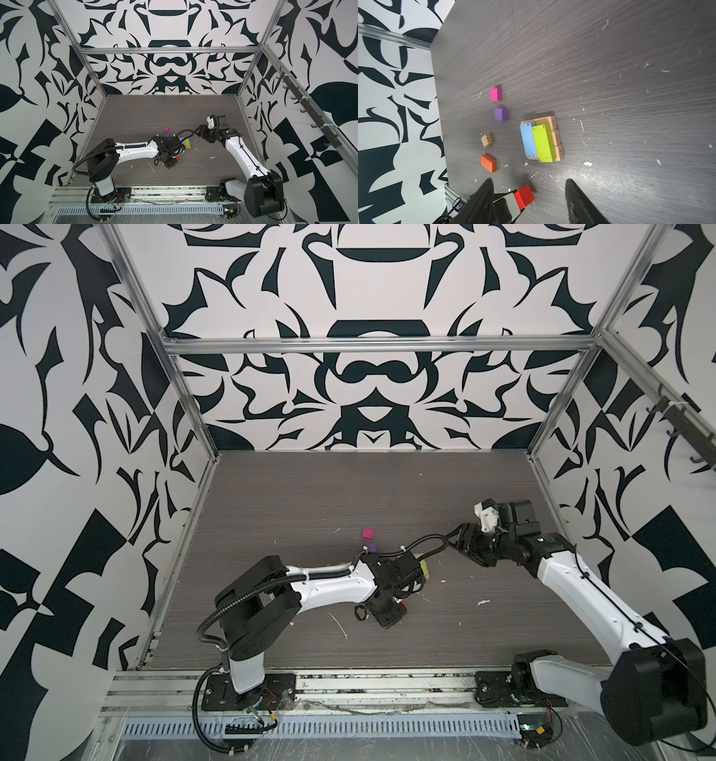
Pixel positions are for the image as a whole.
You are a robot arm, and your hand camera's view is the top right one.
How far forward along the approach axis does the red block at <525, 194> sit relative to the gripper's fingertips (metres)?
Still 0.096m.
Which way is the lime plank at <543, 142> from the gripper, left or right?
Pretty sure it's right.
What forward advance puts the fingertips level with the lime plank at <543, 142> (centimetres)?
Estimated 11.0cm.
